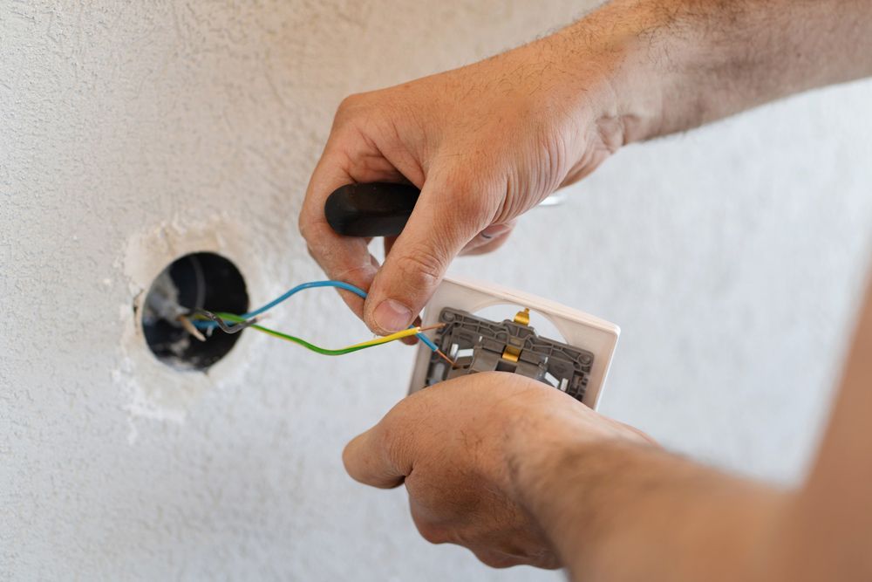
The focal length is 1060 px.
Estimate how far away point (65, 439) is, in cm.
46.3
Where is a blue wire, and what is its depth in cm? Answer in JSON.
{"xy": [310, 286], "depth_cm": 45.5}
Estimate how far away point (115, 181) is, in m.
0.452
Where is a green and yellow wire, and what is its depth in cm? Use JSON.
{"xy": [317, 347], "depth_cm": 47.7}
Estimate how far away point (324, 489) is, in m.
0.569
